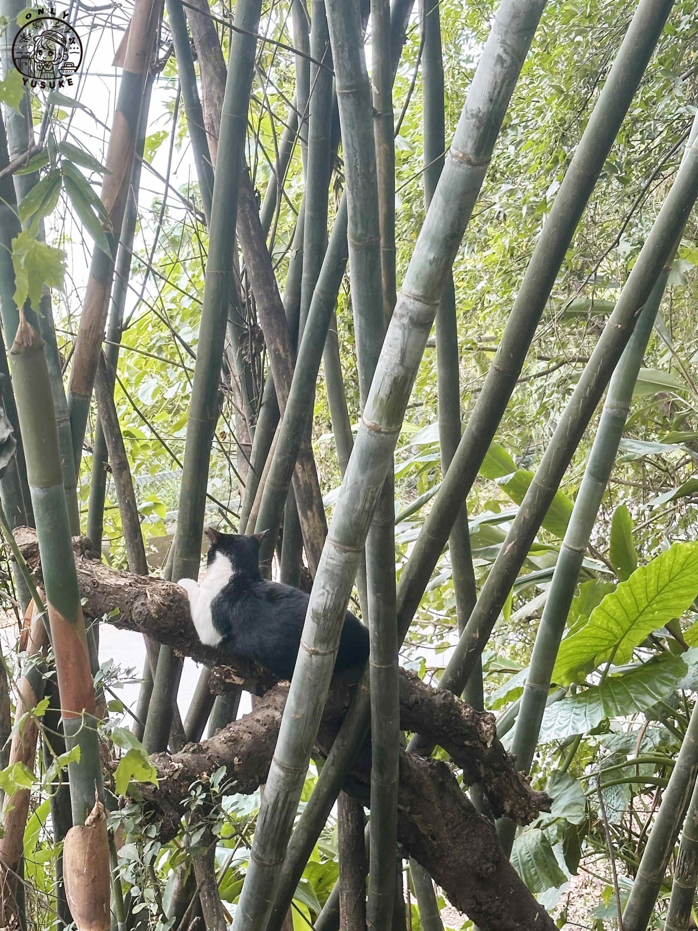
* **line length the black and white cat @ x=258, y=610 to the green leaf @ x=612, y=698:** 78 cm.
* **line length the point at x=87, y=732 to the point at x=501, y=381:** 88 cm.
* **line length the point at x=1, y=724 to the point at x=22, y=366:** 77 cm.
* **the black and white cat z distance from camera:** 226 cm.
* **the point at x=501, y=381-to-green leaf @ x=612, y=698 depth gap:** 46 cm.
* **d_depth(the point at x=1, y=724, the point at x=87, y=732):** 36 cm.
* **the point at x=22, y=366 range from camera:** 151 cm.
